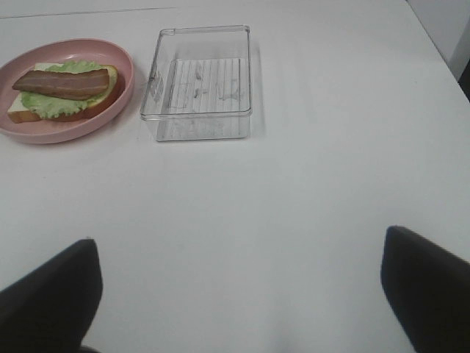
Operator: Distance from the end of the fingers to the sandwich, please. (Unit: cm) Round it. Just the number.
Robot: 42
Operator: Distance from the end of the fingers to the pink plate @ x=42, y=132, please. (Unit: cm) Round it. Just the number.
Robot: 44
